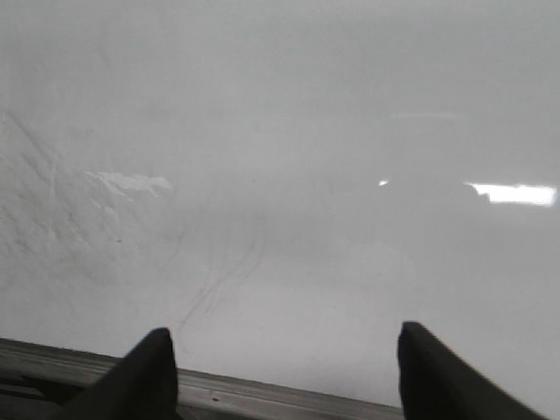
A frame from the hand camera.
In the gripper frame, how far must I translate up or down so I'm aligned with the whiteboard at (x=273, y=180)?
up: 0.9 cm

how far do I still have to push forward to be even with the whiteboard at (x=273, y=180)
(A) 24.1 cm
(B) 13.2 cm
B

